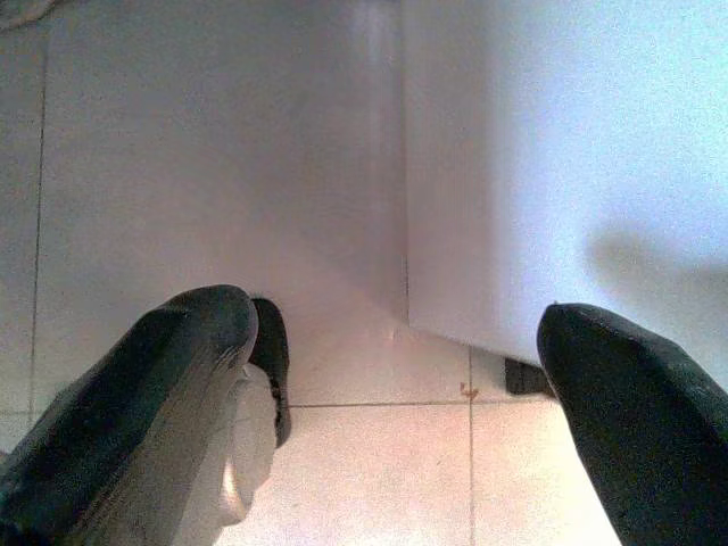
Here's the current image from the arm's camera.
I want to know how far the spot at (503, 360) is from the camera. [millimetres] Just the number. 632
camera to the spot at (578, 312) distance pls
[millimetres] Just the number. 91
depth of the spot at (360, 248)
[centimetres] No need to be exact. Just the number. 62
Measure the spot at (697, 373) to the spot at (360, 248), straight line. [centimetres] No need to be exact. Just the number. 55
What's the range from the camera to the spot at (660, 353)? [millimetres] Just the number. 72
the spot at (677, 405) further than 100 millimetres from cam No.
